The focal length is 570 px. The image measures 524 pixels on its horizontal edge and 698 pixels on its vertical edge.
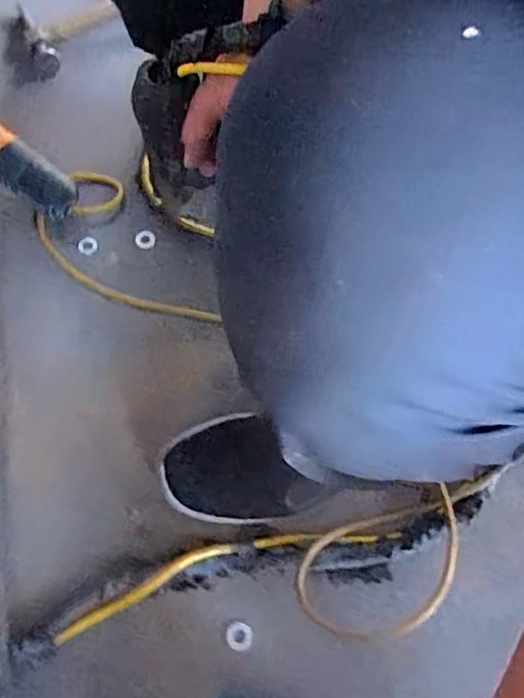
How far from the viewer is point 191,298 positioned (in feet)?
2.222

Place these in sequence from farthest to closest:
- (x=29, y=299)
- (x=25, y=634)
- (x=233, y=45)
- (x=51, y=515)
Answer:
(x=29, y=299)
(x=51, y=515)
(x=25, y=634)
(x=233, y=45)

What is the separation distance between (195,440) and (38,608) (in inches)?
8.31

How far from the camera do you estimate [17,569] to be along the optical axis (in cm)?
52.6

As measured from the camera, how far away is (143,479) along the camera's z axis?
0.584 meters

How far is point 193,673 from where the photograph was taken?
520 millimetres

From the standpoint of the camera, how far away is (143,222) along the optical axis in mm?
707

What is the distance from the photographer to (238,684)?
520 mm

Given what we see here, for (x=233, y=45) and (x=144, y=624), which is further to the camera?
(x=144, y=624)

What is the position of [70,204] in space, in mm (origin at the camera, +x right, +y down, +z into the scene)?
(-238, -180, 690)

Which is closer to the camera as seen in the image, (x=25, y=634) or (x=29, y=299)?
(x=25, y=634)

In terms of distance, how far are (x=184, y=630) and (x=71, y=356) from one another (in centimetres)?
31.5

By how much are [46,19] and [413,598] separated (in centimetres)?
89.7

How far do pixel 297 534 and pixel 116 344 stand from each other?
293 mm

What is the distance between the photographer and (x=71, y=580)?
53.2 centimetres

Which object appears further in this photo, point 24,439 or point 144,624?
point 24,439

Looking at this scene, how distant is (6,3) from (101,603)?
854mm

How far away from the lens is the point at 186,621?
0.538m

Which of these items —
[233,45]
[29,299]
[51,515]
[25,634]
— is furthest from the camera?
[29,299]

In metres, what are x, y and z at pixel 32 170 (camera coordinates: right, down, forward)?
(-0.278, -0.217, 0.671)

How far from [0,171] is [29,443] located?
32.6 cm

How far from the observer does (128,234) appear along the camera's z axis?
70.1 cm

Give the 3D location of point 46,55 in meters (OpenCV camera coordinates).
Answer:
(-0.305, -0.415, 0.779)
